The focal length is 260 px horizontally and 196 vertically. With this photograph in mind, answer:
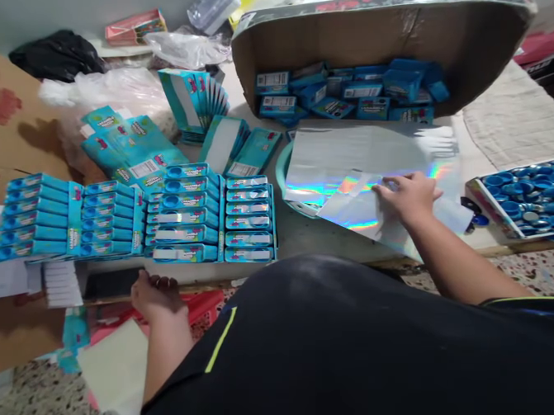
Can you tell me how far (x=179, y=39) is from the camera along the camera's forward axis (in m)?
0.720

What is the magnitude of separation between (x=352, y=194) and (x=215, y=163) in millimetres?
377

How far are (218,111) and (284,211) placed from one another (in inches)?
17.03

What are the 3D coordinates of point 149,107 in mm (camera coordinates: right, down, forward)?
(-368, -382, 682)

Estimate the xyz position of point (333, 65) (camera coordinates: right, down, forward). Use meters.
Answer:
(0.150, -0.505, 0.666)

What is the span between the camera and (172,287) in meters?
0.517

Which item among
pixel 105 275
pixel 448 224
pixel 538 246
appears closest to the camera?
pixel 448 224

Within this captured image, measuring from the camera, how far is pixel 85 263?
742mm

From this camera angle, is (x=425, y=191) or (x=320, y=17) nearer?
(x=425, y=191)

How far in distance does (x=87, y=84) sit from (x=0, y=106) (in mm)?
233

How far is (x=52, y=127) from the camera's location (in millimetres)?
686

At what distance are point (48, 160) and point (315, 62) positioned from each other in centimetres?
83.1

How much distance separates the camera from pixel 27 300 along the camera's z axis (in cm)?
58.7

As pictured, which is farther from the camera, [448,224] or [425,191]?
[448,224]

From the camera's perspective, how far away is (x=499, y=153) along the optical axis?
0.692 m

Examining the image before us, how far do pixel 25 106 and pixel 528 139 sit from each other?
4.312 feet

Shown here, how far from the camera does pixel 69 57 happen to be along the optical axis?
727mm

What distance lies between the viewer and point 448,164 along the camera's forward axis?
23.62 inches

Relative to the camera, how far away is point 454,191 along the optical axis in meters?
0.585

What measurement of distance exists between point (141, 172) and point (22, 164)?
29.2cm

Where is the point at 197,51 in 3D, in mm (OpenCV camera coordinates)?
(-262, -690, 770)

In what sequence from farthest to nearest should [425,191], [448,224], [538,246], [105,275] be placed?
1. [105,275]
2. [538,246]
3. [448,224]
4. [425,191]
